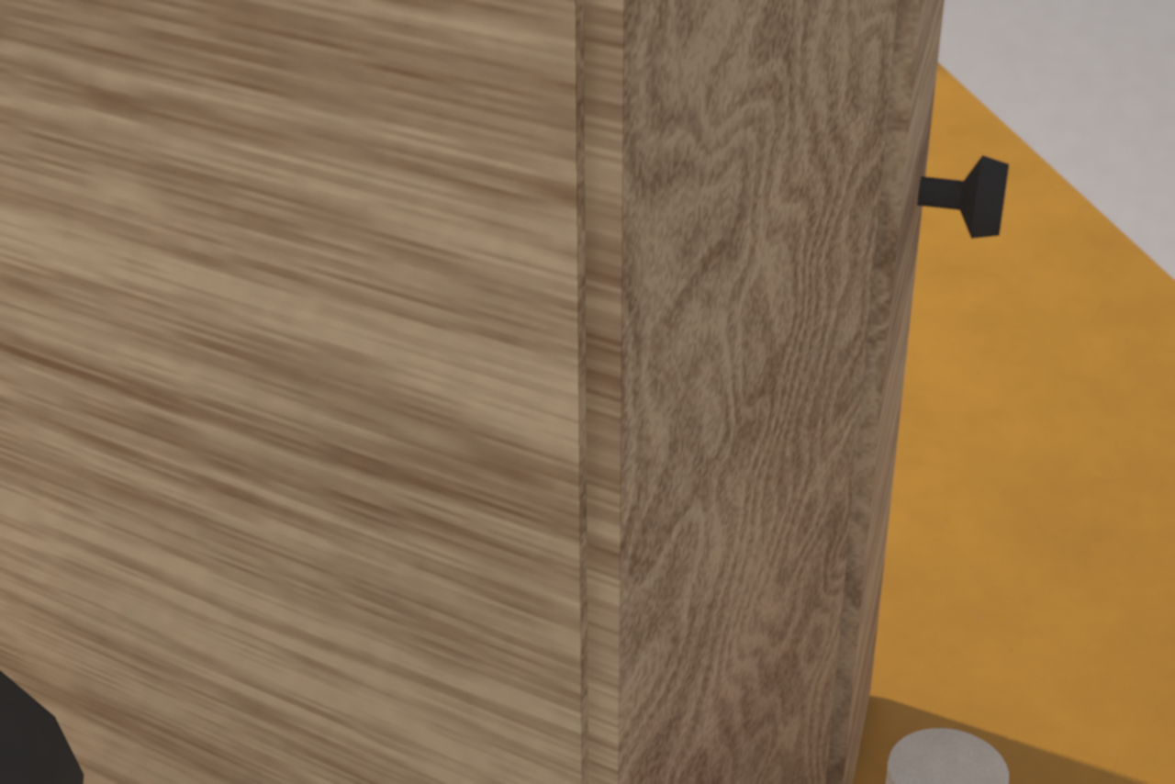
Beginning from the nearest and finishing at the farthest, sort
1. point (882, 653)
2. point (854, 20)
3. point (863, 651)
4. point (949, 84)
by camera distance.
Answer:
point (854, 20), point (863, 651), point (882, 653), point (949, 84)

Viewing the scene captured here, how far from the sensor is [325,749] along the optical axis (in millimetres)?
501

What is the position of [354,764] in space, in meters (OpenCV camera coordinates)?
(-0.065, 0.104, 0.498)

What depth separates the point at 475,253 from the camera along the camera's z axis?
385 mm

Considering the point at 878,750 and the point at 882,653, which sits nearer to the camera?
the point at 878,750

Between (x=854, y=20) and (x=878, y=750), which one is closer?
(x=854, y=20)

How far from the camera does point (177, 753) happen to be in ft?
1.78

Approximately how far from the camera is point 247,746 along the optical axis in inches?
20.50

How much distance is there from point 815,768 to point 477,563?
0.23 m

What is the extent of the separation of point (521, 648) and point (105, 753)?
7.52 inches

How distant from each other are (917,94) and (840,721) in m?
0.23

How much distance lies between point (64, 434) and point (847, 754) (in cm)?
30.3

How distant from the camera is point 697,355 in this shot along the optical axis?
42.1cm

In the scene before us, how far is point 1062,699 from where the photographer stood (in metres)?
0.75

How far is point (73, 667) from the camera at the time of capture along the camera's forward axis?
21.58 inches

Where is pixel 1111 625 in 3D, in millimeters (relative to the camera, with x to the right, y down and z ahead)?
(232, 104, 793)

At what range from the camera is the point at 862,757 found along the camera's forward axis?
724 millimetres

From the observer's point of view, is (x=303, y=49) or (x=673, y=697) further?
(x=673, y=697)

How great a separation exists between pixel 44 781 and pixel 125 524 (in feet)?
0.45

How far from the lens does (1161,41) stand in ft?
12.38

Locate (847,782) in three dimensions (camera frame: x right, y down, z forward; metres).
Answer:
(0.097, 0.146, 0.668)

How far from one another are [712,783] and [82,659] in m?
0.19

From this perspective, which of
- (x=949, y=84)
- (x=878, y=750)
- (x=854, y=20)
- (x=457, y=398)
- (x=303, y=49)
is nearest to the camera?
(x=303, y=49)
